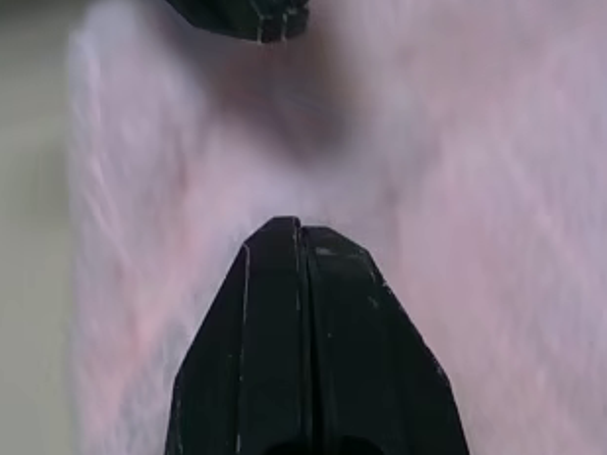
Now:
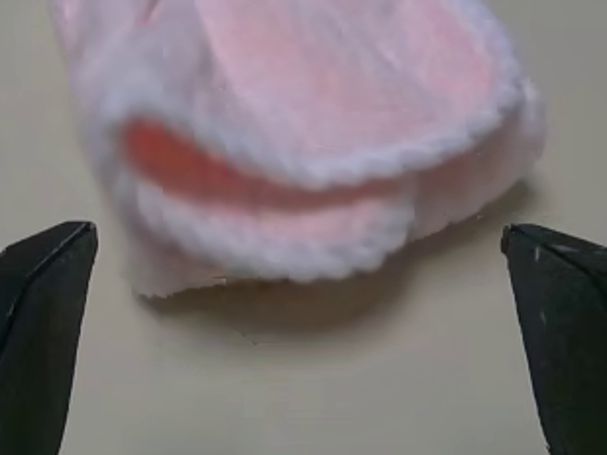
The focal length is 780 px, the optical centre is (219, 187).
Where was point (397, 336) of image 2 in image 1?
out of view
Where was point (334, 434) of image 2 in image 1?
out of view
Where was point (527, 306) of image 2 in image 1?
on the gripper
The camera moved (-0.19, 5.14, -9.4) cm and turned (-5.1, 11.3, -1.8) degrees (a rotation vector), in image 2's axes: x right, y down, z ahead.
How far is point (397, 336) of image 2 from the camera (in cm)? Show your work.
Same point in image 1: out of view, so can't triangulate
Depth: about 21.1 cm
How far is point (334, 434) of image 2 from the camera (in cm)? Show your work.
Same point in image 1: out of view, so can't triangulate
Depth: about 19.2 cm
